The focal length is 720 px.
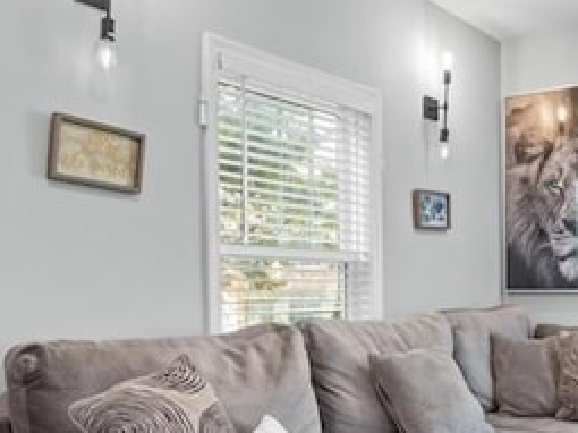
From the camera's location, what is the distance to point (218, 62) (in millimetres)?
2936

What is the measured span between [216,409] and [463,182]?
2401 millimetres

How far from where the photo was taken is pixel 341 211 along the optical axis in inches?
135

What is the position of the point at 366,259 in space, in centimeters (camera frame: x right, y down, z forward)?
(38, 21, 349)

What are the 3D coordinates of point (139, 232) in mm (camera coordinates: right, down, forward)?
(-494, 65, 2673)

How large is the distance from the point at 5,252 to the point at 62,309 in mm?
240

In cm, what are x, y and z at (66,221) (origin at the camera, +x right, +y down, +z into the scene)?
(-68, 3, 250)

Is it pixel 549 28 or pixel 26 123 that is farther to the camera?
pixel 549 28

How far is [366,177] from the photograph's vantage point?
3.52m

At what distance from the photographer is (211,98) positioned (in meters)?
2.90

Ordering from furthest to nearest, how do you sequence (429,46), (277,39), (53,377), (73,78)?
(429,46) > (277,39) > (73,78) > (53,377)

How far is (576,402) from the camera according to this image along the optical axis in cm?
313

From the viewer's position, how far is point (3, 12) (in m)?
2.43

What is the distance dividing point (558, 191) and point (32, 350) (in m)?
3.01

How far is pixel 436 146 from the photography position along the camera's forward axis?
3922 millimetres

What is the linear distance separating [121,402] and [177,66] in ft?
4.35

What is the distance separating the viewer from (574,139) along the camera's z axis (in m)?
4.02

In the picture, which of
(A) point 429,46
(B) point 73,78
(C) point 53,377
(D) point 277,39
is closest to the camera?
(C) point 53,377

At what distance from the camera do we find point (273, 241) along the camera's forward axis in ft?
10.2

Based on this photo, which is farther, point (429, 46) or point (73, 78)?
point (429, 46)

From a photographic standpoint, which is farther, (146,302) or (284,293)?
(284,293)

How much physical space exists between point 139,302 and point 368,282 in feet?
4.00

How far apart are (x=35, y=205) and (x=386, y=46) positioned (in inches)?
76.4
